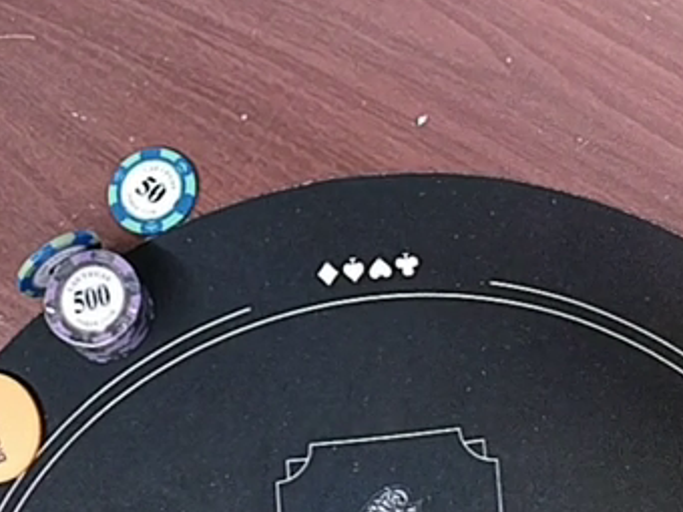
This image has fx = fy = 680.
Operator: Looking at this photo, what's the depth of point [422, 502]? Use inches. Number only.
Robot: 10.0
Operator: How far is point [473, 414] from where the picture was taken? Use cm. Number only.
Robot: 26.2
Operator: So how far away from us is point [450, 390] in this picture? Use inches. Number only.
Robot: 10.4
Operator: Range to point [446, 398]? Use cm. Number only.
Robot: 26.4
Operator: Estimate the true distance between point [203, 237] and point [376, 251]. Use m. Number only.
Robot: 0.072
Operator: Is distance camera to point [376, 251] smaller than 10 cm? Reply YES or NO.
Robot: NO.
